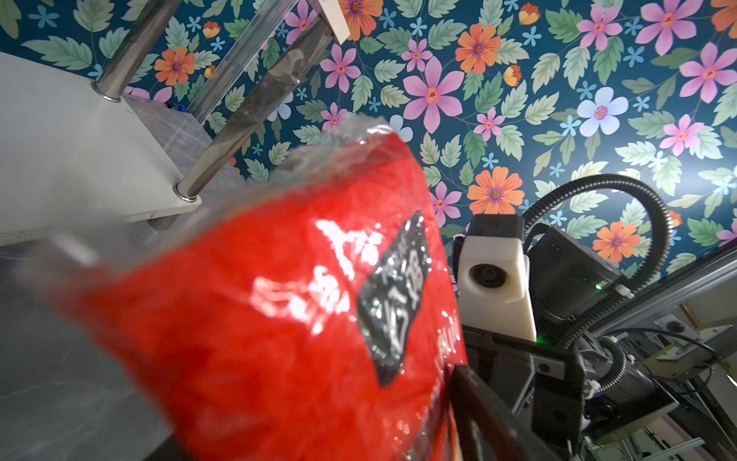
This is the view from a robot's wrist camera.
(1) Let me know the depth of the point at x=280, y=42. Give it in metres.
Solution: 0.612 metres from the camera.
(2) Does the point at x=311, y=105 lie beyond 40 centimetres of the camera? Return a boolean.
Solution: true
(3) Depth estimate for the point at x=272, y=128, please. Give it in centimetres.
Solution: Its depth is about 66.5 centimetres.
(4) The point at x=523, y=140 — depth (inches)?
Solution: The point at x=523, y=140 sits about 22.2 inches away.
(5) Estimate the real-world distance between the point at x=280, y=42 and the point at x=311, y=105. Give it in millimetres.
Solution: Roughly 150 millimetres in a straight line.
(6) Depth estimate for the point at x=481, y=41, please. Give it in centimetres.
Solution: 53.8 centimetres or so.
